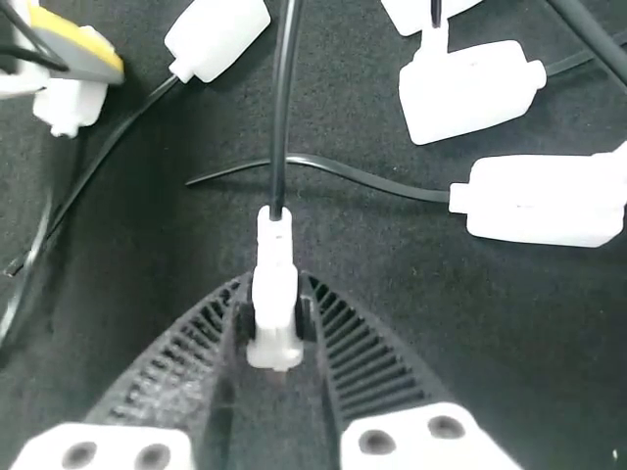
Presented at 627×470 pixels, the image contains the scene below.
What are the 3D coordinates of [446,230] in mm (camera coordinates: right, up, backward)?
(56, -1, -179)

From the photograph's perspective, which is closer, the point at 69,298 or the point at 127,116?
the point at 69,298

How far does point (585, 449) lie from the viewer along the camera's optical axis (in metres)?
0.148

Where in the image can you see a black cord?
(278, 184)

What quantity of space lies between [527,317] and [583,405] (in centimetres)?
3.3

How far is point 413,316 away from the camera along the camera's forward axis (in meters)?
0.173

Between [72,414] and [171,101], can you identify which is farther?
[171,101]

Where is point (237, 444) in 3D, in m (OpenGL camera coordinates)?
(-0.028, -0.085, -0.176)

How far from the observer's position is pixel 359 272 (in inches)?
7.19

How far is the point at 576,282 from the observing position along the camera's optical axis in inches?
6.41

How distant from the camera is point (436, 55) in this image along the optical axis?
17.8 centimetres

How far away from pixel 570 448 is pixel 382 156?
0.128 meters

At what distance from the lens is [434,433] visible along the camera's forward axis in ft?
0.253

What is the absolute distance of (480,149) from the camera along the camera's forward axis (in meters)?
0.185

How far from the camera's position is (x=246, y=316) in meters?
0.116

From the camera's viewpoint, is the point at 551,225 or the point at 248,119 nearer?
the point at 551,225

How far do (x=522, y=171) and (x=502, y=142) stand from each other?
0.103ft
